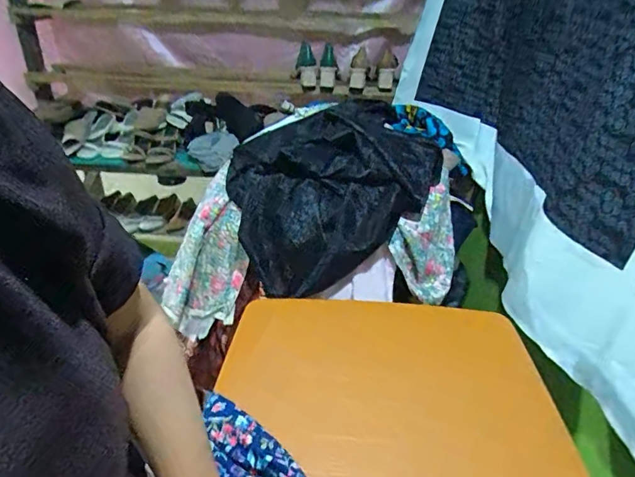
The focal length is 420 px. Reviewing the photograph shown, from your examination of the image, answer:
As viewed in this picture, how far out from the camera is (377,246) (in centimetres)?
86.1

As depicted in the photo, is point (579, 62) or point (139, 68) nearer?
point (579, 62)

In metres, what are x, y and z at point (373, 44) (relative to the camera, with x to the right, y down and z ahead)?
(0.185, -0.635, 1.366)

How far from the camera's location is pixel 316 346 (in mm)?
658

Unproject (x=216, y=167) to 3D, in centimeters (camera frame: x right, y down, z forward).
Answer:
(-33.7, -23.8, 139.0)

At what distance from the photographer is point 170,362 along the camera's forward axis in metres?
0.375

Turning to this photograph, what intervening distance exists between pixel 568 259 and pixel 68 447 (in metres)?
0.759

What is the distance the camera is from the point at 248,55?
4.872 ft

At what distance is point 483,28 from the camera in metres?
1.128

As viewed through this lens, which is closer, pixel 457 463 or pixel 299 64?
pixel 457 463

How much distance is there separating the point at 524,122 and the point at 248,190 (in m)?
0.683

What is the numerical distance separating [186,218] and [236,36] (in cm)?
82.0

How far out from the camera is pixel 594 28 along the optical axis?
2.246 feet

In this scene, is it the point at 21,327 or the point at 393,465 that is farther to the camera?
the point at 393,465

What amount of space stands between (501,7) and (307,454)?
1.084 meters

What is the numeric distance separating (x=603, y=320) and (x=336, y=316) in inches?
16.89

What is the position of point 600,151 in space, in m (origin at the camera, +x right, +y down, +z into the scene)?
(0.422, -0.130, 0.622)

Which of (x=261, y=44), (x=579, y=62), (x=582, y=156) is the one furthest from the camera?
(x=261, y=44)

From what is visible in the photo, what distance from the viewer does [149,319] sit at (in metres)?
0.366

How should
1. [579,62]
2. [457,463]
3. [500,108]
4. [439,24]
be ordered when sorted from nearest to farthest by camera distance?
[457,463] < [579,62] < [500,108] < [439,24]

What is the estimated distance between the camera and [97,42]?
1461 millimetres

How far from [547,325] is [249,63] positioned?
1262mm

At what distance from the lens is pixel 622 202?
600mm
